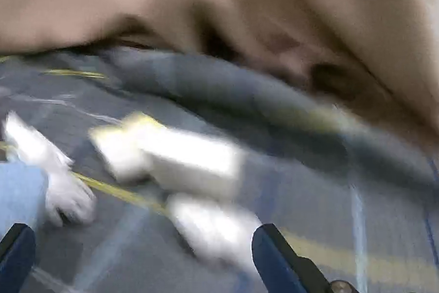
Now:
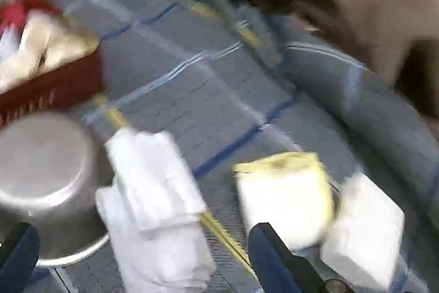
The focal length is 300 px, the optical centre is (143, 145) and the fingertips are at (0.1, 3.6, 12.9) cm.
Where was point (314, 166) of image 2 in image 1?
[150, 121]
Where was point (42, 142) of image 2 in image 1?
out of view
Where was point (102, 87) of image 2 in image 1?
out of view
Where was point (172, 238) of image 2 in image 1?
[58, 185]
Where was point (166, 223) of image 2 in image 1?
[49, 175]
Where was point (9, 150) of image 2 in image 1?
out of view
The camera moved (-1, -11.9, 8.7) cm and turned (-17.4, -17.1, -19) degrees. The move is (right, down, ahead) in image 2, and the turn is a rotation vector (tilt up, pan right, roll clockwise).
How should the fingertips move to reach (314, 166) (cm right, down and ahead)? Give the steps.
In image 1: (150, 121)
Lens distortion: large, but it mostly cancels out here
Without the rotation = (150, 121) rotated by (17.4, 17.1, 19) degrees = (271, 41)
Parallax in y = 41 - 166 = -125 px
Pixels from centre = 41 - 145 = -104 px
Depth = (focal length × move down - pixels from centre × move ahead) / parallax = (300 × (-11.9) - (-104) × 8.7) / (-125) = (-3570 - (-904.8)) / (-125) = -2665.2 / (-125) = 21.3 cm
Right of the camera ≈ 13.7 cm
Down from the camera ≈ 1.7 cm
Offset = (right, down, depth) - fingertips = (13.7, 1.7, 21.3) - (0.1, 3.6, 12.9) = (13.6, -1.9, 8.4) cm
Would the fingertips close on that exact spot? no
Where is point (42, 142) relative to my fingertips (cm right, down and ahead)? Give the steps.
In image 1: out of view, so can't triangulate
Depth by eye ≈ 20.6 cm
Right of the camera ≈ -7.3 cm
Down from the camera ≈ -0.2 cm
Offset = (right, down, depth) - fingertips = (-7.3, -0.2, 20.6) - (0.1, 3.6, 12.9) = (-7.4, -3.8, 7.7) cm
Would the fingertips close on that exact spot? no
